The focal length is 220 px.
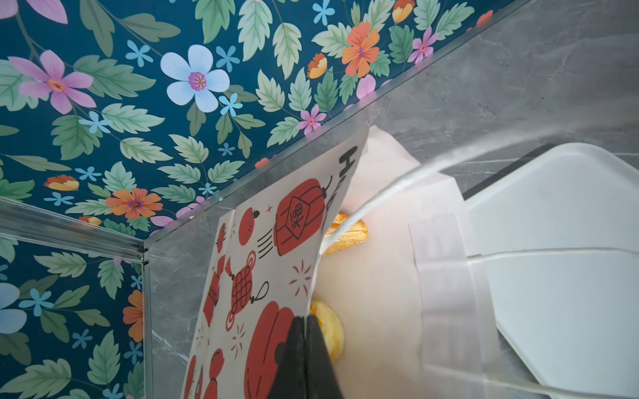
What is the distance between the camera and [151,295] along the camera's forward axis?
1.396 ft

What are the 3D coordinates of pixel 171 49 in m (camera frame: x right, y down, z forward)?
(-0.172, -0.182, 0.283)

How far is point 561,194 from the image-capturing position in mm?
268

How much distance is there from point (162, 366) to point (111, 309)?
168 millimetres

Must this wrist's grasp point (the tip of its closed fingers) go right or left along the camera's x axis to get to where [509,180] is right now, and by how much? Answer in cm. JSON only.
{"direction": "right", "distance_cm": 26.5}

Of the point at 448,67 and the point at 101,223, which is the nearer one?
the point at 448,67

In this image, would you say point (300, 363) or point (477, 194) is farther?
point (477, 194)

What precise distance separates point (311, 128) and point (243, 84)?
15.8 cm

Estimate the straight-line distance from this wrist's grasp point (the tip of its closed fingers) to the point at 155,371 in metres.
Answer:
0.422

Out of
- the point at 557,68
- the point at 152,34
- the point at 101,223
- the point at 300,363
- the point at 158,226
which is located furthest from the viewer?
the point at 158,226

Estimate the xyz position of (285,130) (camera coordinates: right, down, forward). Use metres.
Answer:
(-0.043, -0.133, 0.440)

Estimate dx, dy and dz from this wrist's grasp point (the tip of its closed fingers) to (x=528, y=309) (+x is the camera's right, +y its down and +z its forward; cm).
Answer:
(23.9, 5.7, 14.5)

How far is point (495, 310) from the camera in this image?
248 millimetres

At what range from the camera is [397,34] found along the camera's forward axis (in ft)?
1.263

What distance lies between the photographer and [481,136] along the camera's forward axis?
0.330 meters

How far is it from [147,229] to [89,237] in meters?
0.096

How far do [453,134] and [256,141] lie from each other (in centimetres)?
33.8

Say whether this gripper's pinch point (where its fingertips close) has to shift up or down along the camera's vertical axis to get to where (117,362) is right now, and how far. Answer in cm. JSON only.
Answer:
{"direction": "down", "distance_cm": 21.9}

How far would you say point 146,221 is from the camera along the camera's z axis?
48.0cm

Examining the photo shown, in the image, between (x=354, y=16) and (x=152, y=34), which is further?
(x=354, y=16)

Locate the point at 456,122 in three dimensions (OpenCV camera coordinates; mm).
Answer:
(237, -118, 353)

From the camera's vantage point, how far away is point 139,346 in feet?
1.449

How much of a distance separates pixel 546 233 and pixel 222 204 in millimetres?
493

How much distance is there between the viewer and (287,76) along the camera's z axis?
0.367 m

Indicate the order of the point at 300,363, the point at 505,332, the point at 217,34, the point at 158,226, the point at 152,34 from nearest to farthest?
the point at 300,363 < the point at 505,332 < the point at 152,34 < the point at 217,34 < the point at 158,226

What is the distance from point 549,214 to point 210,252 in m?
0.498

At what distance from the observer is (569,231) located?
253 millimetres
